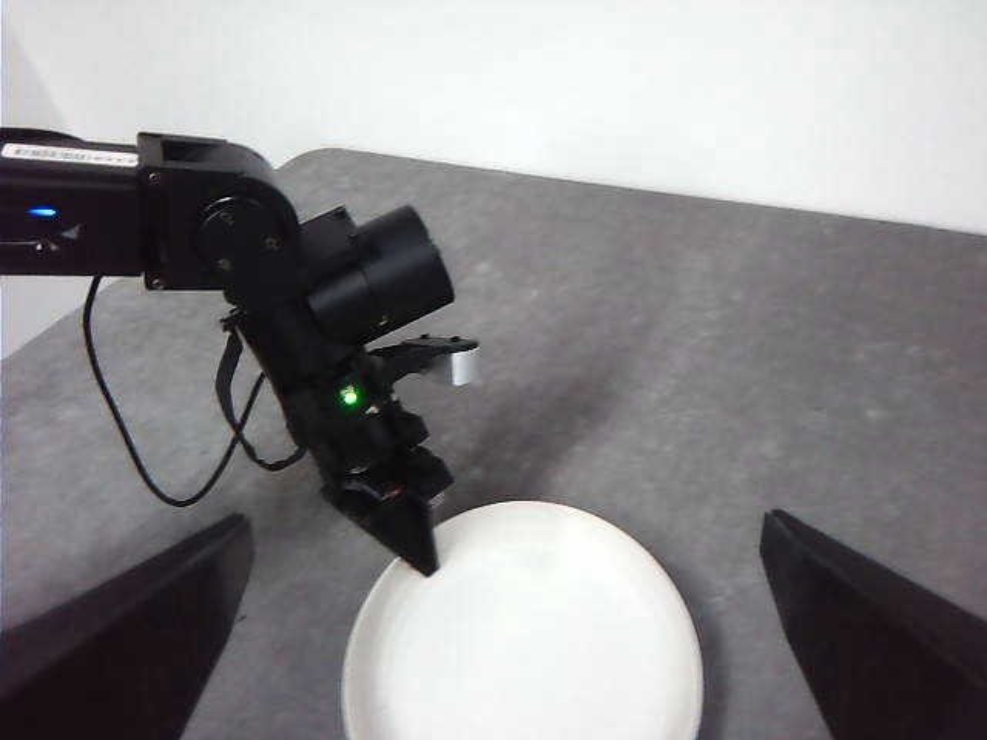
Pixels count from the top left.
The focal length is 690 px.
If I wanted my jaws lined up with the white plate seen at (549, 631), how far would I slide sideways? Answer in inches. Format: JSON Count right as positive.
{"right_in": 1.1}
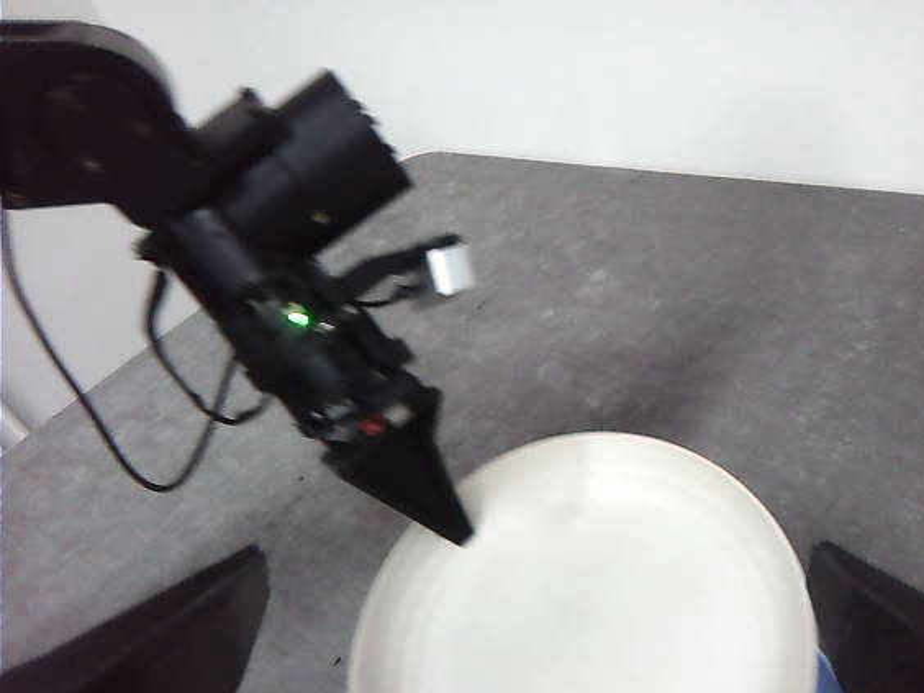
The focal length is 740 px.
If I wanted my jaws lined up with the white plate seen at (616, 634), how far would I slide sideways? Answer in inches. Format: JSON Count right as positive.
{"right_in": 1.4}
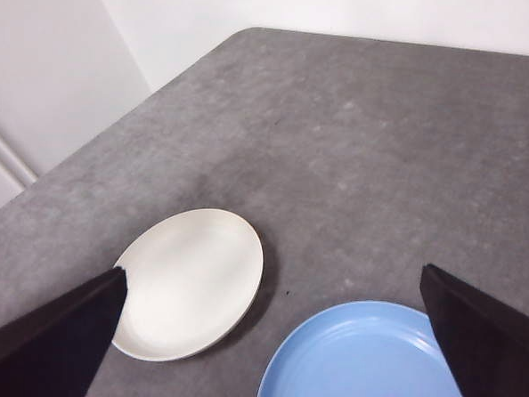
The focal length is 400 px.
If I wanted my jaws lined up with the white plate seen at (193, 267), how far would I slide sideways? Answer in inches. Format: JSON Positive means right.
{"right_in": -3.9}
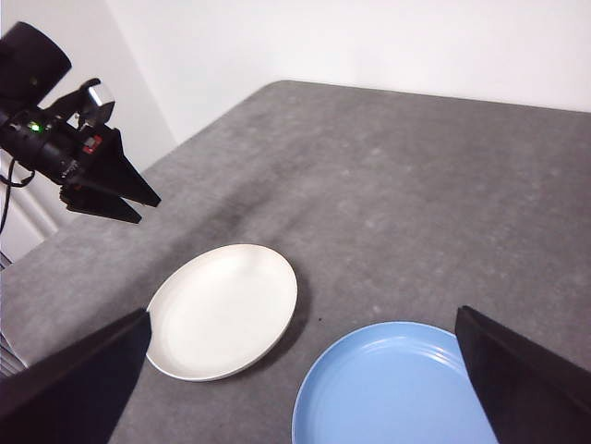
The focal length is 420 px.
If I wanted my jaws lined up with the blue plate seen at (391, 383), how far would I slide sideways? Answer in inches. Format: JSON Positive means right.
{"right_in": 3.4}
